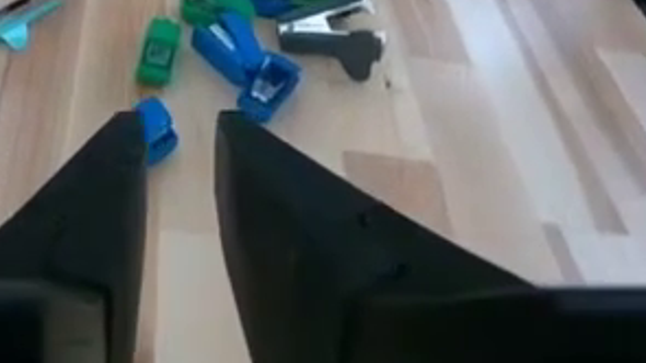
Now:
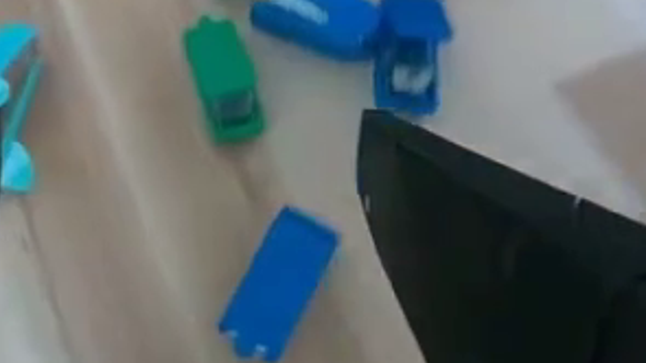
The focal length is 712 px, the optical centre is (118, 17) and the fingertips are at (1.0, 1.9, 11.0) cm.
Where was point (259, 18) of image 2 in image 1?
[197, 35]
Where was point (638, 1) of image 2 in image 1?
[418, 138]
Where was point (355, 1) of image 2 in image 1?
[256, 48]
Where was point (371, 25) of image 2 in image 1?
[257, 61]
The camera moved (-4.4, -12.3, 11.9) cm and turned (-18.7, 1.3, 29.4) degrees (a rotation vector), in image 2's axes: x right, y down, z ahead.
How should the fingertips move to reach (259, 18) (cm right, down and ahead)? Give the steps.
Same point in image 1: (197, 35)
Lens distortion: small
Without the rotation = (197, 35) rotated by (18.7, -1.3, -29.4) degrees = (123, -234)
Parallax in y = -234 − 18 = -252 px
Pixels from centre = -234 − 17 = -251 px
Depth = (focal length × move down − pixels from centre × move ahead) ÷ parallax = (712 × (-12.3) − (-251) × 11.9) ÷ (-252) = (-8757.6 − (-2986.9)) ÷ (-252) = -5770.7 ÷ (-252) = 22.9 cm
Right of the camera = (x − centre x) × depth ÷ focal length = (259 − 118) × 22.9 ÷ 712 = 4.5 cm
Down from the camera = (y − centre y) × depth ÷ focal length = (18 − 17) × 22.9 ÷ 712 = 0.0 cm
Offset = (right, down, depth) − fingertips = (4.5, 0.0, 22.9) − (1.0, 1.9, 11.0) = (3.5, -1.9, 11.9) cm
Is that point where the fingertips would close? no
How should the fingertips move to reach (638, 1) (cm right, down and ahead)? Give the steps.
Same point in image 1: (418, 138)
Lens distortion: small
Without the rotation = (418, 138) rotated by (18.7, -1.3, -29.4) degrees = (371, -250)
Parallax in x = 371 − 638 = -267 px
Pixels from centre = 371 − 118 = 253 px
Depth = (focal length × move right − pixels from centre × move ahead) ÷ parallax = (712 × (-4.4) − 253 × 11.9) ÷ (-267) = (-3132.8 − 3010.7) ÷ (-267) = -6143.5 ÷ (-267) = 23.0 cm
Right of the camera ≈ 17.0 cm
Down from the camera ≈ -0.5 cm
Offset = (right, down, depth) − fingertips = (17.0, -0.5, 23.0) − (1.0, 1.9, 11.0) = (16.0, -2.4, 12.0) cm
Is that point where the fingertips would close? no
